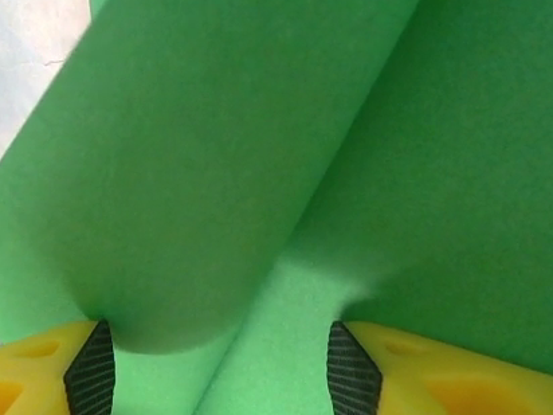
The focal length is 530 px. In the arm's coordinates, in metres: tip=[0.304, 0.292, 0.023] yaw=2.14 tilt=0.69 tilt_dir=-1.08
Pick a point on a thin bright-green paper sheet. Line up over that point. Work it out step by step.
Thin bright-green paper sheet: at (212, 172)
Going straight down, the gripper lands at: (252, 319)
Error right in the image: about -0.001 m
Error up in the image: about 0.033 m
Image right, in the arm's axes = (cos(yaw), sin(yaw)) = (cos(2.14), sin(2.14)) = (-0.539, 0.842)
Image up, in the arm's axes = (-sin(yaw), cos(yaw)) = (-0.842, -0.539)
Move = error right * image right + error up * image up = -0.001 * (-0.539, 0.842) + 0.033 * (-0.842, -0.539) = (-0.027, -0.019) m
New position = tip + move = (0.304, 0.292) + (-0.027, -0.019) = (0.277, 0.273) m
Length of the move = sqrt((-0.027)^2 + (-0.019)^2) = 0.033 m
Lined up before moving (within 0.02 m)? 0.033 >= 0.02, so no
